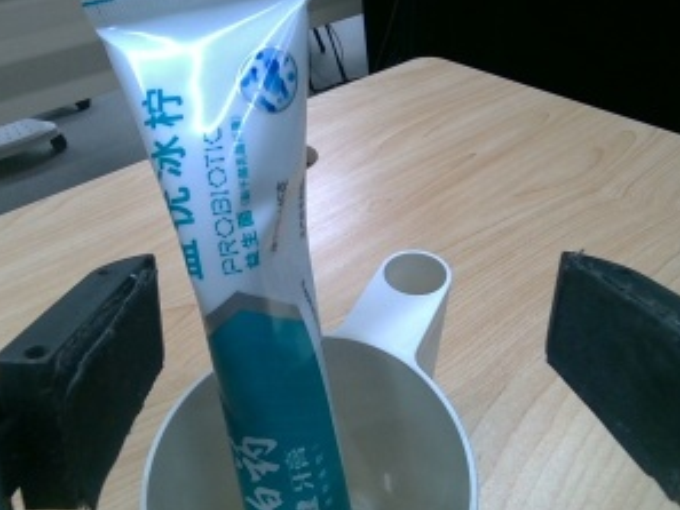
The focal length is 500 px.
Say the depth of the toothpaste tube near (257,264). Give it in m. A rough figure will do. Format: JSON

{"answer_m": 0.09}

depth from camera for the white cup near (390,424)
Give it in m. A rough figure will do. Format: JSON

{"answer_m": 0.15}

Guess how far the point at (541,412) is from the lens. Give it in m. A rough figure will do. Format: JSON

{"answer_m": 0.23}

